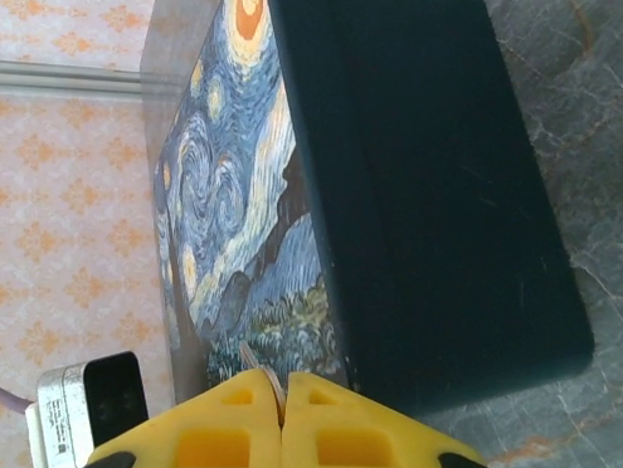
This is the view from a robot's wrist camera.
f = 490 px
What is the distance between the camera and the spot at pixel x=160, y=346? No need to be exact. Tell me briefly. Roughly 72 cm.
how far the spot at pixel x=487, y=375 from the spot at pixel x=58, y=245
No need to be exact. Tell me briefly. I'd say 71 cm.
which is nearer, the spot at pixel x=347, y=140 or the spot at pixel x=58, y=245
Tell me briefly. The spot at pixel x=347, y=140 is the nearer one.
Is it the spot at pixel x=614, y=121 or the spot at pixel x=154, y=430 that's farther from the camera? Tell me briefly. The more distant is the spot at pixel x=614, y=121.
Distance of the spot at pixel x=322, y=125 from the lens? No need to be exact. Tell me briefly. Its depth is about 11 cm.
